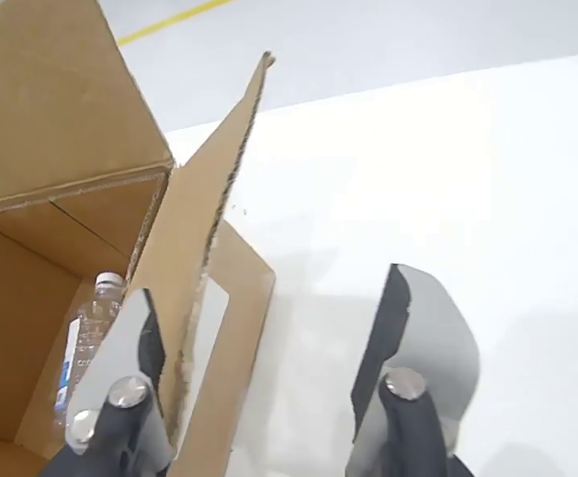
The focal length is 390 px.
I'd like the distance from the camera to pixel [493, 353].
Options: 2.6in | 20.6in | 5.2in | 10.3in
10.3in
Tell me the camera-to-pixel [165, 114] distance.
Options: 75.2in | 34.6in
75.2in
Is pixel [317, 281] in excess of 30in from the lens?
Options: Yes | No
No
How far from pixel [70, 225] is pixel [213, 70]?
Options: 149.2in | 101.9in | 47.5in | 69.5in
69.5in
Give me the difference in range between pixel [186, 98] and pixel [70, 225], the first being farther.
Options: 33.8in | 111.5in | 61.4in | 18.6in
61.4in
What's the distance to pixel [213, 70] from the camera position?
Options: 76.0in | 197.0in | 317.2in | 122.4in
76.0in
